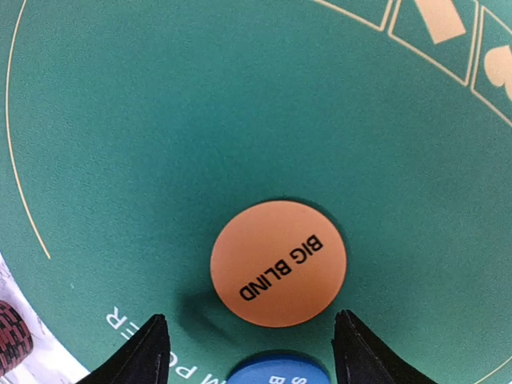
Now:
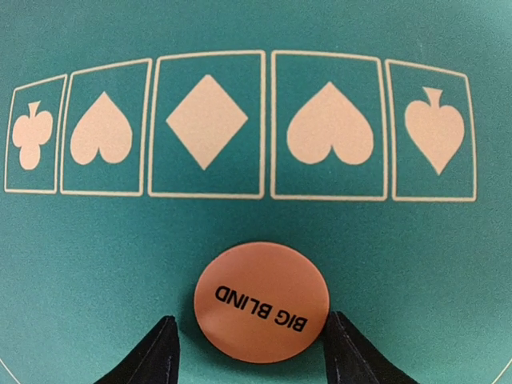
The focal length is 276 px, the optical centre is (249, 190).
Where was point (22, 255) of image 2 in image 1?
[173, 28]
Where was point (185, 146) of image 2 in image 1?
[424, 20]
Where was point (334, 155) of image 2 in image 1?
[504, 88]
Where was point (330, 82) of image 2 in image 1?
[507, 45]
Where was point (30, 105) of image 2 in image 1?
out of view
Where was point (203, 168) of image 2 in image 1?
[434, 42]
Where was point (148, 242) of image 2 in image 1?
[375, 69]
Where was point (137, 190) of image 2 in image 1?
[378, 25]
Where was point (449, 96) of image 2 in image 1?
out of view
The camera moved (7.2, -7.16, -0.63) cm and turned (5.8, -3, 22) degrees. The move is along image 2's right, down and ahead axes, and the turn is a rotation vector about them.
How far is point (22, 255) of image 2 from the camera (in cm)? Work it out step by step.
Match in image 1: (173, 28)
Lens distortion: too large to triangulate
Depth by eye ≈ 10.5 cm
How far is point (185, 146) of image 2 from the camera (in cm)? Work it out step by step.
Match in image 1: (424, 20)
Lens distortion: too large to triangulate
Depth by eye ≈ 9.7 cm
